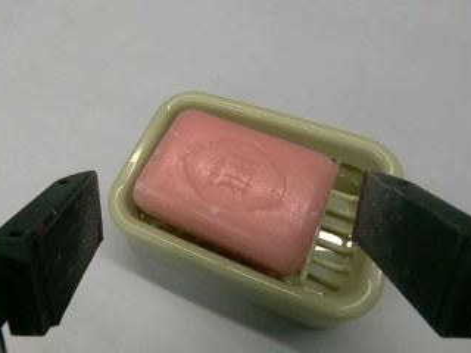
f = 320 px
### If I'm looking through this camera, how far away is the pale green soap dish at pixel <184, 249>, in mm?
The depth is 134 mm.

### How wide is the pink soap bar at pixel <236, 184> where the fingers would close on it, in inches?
That'd be about 2.1 in.

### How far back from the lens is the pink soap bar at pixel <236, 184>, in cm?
Roughly 13.2 cm from the viewpoint.

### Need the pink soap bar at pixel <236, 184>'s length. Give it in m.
Estimated 0.075 m.

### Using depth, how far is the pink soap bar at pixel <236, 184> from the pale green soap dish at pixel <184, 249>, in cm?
The distance is about 3.5 cm.

